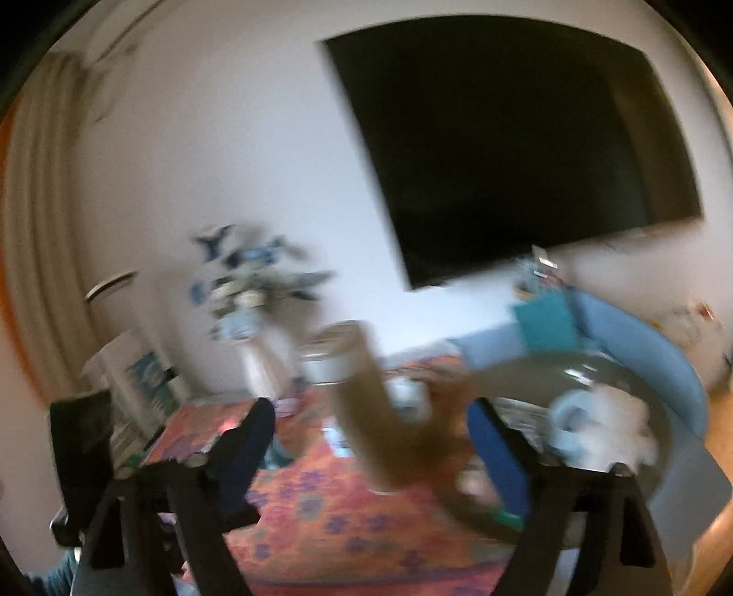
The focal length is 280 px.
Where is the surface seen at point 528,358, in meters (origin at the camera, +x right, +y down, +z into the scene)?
(0.236, 0.056, 0.362)

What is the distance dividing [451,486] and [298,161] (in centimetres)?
66.5

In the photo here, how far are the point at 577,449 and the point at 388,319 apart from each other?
0.51 m

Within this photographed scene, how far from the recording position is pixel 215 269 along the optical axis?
2.109 feet

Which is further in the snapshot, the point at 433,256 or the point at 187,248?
the point at 187,248

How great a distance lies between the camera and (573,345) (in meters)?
0.40

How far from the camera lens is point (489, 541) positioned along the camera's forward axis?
18.8cm

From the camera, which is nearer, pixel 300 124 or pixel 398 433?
pixel 398 433

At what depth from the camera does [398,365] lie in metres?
0.59

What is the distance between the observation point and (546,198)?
44.7 centimetres

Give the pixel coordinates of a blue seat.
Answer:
(642, 349)

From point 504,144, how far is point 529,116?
10.4cm

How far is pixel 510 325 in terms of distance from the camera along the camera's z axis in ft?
1.94

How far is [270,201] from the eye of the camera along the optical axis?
58.1cm

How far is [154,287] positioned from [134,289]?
0.07 m

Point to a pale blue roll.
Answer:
[573,417]

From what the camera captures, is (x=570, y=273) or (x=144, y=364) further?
(x=144, y=364)

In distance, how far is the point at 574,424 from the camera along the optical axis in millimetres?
218

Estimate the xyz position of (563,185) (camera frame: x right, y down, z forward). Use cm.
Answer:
(40.7, -28.2, 43.2)
